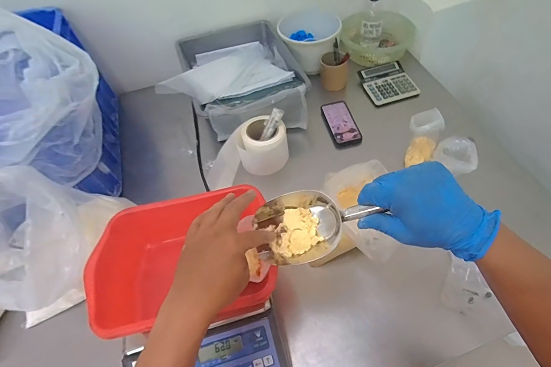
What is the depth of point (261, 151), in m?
0.745
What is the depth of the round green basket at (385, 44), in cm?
102.7
